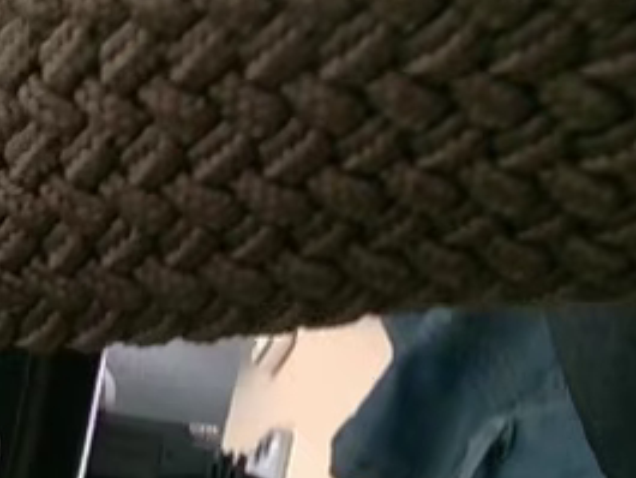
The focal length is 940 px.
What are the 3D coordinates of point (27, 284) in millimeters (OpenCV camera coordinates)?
(-23, 4, 72)

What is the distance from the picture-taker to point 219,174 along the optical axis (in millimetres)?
65

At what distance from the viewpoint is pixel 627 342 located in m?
0.08

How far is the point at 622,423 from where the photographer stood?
0.287ft

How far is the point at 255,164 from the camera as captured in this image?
0.07m

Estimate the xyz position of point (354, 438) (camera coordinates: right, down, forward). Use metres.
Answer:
(0.015, 0.090, 0.438)

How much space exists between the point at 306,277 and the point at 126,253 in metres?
0.01

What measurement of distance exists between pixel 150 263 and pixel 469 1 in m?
0.03

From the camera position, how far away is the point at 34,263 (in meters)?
0.07

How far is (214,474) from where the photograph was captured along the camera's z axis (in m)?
0.19

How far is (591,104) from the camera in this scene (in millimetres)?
63

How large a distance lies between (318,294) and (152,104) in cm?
1.8

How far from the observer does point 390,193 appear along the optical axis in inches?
2.62

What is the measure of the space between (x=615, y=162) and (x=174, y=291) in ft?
0.10

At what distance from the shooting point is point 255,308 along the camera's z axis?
0.07 meters

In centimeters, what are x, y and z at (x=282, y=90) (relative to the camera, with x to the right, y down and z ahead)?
(-0.3, -1.0, 6.4)
